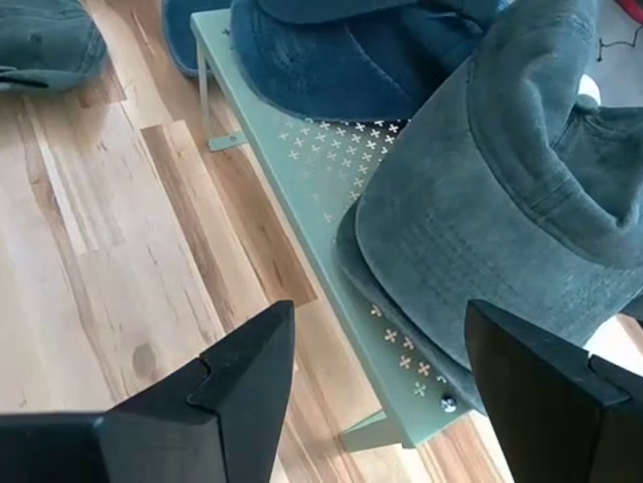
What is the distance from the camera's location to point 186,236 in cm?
40.5

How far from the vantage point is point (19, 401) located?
326 millimetres

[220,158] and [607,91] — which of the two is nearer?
[220,158]

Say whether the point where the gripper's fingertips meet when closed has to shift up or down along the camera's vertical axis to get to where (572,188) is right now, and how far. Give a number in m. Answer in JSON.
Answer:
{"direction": "up", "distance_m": 0.041}

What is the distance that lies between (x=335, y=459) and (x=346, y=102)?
0.274 meters

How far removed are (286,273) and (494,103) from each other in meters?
0.260

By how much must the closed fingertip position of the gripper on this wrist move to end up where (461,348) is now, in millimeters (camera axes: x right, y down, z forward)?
(48, 30, 88)

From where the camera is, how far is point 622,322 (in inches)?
18.02

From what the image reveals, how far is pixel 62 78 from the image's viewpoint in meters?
0.418

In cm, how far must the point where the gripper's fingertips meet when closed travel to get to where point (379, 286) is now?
11.0

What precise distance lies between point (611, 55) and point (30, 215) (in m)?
2.615

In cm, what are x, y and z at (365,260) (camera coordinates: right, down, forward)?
(2.3, 1.0, 22.8)

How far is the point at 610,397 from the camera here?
2.29 inches

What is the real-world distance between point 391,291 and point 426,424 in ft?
0.251

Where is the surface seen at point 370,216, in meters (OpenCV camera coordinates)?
(0.026, -0.013, 0.226)

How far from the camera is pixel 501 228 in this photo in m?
0.194

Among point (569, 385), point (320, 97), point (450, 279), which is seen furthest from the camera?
point (320, 97)

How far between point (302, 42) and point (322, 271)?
5.96 inches

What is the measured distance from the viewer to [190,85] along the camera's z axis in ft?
1.577

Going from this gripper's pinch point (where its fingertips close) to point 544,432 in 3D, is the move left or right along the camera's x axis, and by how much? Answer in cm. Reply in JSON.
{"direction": "right", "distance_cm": 2.1}

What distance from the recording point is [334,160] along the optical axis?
11.24 inches

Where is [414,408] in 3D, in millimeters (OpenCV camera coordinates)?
(49, 88, 226)

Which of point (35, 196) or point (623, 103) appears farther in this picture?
point (623, 103)

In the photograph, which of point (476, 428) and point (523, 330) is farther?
point (476, 428)

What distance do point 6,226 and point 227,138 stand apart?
208mm

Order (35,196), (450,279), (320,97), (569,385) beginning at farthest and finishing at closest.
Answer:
1. (35,196)
2. (320,97)
3. (450,279)
4. (569,385)

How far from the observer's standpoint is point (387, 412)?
23.1 centimetres
